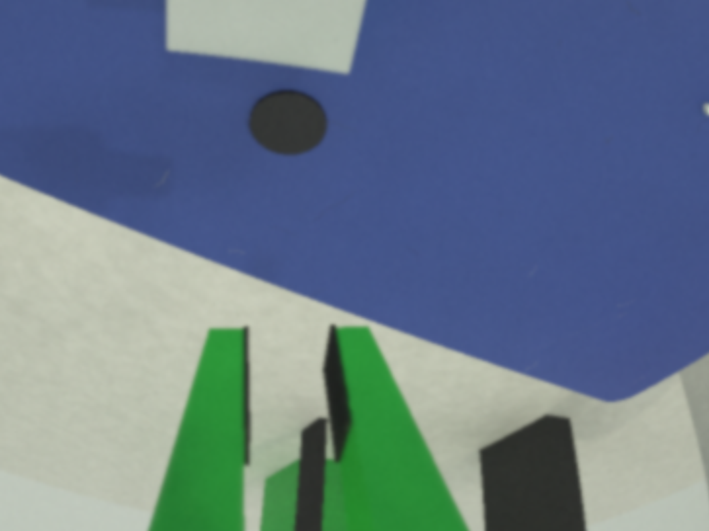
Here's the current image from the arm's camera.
Operator: Not the pixel distance, the real one: how far is the surface at <610, 432> from the coin near <288, 122>? I need it in feet. Answer in JSON.
Robot: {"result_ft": 9}
Operator: What distance separates the surface at <694, 393> from the camera? I need it in feet. Answer in JSON.
Robot: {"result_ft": 4}
Operator: please estimate depth for the surface at <297, 395>
I need it in feet. Answer in JSON.
Robot: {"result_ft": 6}
Operator: Determine whether the coin near <288, 122> is located at a distance greater than 1 foot from the camera. Answer in JSON.
Robot: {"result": false}
Operator: How far off is the surface at <163, 373> from whoever took this picture? I need it in feet. Answer in JSON.
Robot: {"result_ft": 6}
